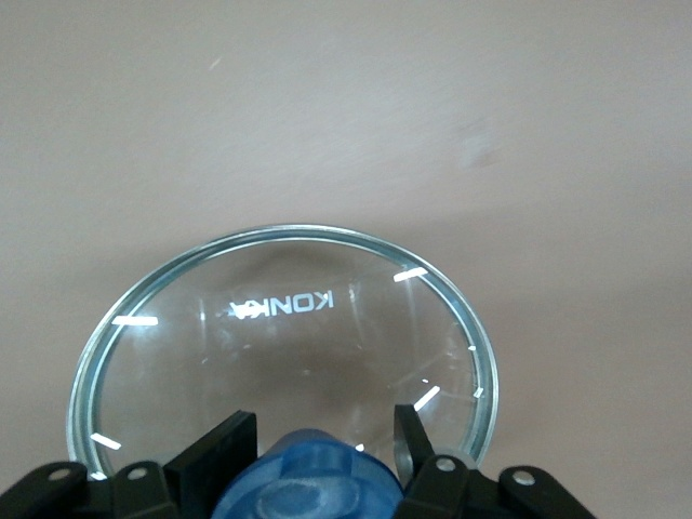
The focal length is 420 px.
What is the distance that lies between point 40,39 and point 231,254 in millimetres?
155

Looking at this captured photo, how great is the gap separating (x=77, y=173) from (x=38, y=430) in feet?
0.54

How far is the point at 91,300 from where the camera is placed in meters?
0.25

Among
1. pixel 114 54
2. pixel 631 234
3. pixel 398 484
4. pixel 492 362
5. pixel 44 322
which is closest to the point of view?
pixel 398 484

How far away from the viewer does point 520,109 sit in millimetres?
256

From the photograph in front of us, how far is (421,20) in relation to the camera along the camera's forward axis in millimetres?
243

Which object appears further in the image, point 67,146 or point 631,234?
point 631,234

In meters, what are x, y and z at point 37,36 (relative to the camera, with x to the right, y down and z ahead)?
(-0.171, -0.125, 0.228)

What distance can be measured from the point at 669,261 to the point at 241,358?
0.29 m

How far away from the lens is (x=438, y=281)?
0.620 feet

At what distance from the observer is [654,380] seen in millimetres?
295

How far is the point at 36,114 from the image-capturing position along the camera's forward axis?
0.23 metres

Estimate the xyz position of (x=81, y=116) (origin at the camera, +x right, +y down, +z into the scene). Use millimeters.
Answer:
(-152, -84, 236)

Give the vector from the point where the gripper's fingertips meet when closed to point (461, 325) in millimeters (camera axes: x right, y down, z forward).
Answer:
(61, -34, 25)

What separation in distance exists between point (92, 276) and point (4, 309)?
56mm

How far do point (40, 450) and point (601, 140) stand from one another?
0.41 m

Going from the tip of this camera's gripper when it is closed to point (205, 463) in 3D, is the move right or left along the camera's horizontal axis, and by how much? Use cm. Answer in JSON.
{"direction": "left", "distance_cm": 3.1}

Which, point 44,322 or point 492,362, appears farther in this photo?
point 44,322

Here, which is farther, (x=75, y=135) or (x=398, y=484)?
(x=75, y=135)

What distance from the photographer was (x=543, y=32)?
0.818 feet

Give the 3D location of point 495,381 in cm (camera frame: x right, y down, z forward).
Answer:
(6.6, 5.3, 18.9)

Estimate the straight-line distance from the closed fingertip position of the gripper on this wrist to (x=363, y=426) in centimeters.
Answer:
10.9

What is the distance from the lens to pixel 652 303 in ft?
0.94

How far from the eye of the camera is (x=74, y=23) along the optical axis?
8.98 inches

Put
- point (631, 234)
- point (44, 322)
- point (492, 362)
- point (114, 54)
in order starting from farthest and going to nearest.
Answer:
point (631, 234) → point (44, 322) → point (114, 54) → point (492, 362)

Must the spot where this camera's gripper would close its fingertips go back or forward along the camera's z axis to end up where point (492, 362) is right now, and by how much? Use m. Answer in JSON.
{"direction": "forward", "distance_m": 0.024}

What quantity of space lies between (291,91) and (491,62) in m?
0.12
